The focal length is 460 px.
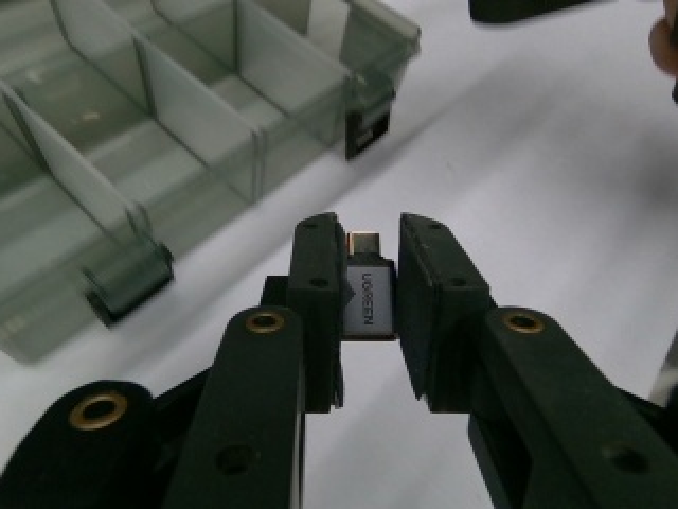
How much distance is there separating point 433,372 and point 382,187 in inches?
5.43

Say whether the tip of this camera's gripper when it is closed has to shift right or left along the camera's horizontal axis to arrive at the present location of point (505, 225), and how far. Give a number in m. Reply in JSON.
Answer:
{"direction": "right", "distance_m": 0.066}

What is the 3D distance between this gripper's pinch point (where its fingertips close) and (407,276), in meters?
0.025

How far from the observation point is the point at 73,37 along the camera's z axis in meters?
0.207

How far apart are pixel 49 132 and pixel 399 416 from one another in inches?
5.66

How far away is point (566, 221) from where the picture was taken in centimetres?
21.8

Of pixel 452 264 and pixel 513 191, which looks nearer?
pixel 452 264

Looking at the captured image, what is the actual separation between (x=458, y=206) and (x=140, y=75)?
0.144m

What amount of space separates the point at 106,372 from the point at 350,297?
3.83 inches

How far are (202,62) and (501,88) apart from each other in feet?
0.539

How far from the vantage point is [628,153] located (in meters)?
0.253

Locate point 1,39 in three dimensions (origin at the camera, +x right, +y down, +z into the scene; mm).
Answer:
(-148, -94, 199)

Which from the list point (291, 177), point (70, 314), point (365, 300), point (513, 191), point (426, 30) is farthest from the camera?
point (426, 30)

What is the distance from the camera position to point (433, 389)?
0.080m

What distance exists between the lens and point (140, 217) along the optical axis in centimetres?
13.1

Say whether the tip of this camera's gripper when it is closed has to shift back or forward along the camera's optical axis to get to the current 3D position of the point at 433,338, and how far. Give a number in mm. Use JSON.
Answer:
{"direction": "back", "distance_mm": 35}

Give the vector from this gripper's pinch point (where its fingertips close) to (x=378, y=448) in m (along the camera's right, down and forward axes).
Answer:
(0.003, 0.056, 0.037)

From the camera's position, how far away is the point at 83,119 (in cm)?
17.3

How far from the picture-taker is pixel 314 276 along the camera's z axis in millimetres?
77

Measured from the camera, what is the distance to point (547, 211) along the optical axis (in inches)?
8.64

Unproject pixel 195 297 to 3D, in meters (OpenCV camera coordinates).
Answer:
(-0.052, 0.016, 0.166)

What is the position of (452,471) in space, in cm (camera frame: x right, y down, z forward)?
(3.7, 7.2, 15.1)

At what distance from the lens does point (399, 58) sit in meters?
0.195

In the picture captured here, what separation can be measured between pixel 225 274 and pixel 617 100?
25.7 centimetres

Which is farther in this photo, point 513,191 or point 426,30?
point 426,30

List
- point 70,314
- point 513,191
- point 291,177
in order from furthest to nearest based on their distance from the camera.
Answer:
point 513,191 > point 291,177 > point 70,314

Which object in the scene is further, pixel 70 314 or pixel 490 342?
pixel 70 314
